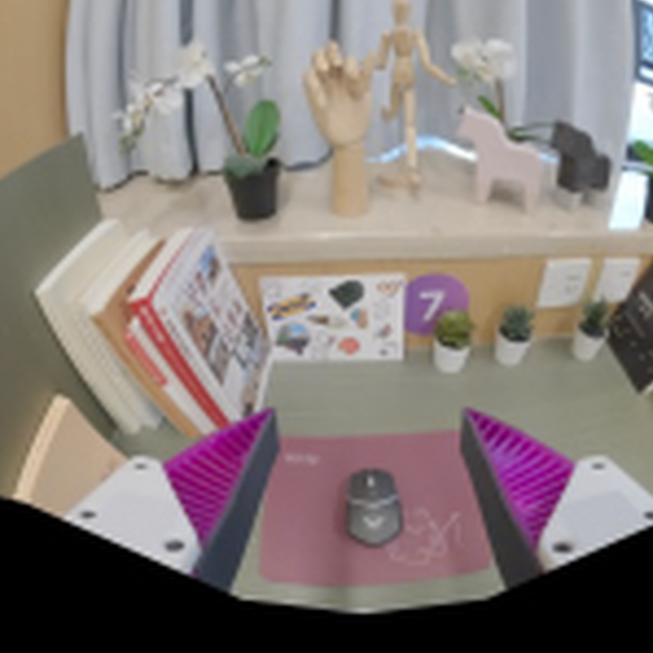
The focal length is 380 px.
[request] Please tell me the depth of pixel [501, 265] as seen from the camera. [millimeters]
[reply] I'd estimate 526mm.
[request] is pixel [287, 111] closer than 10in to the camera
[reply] Nope.
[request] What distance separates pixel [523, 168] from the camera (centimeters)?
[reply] About 49.0cm.
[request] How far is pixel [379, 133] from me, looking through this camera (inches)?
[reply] Looks like 28.1in.
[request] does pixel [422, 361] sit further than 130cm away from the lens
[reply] Nope.
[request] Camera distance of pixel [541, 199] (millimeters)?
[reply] Close to 572mm.
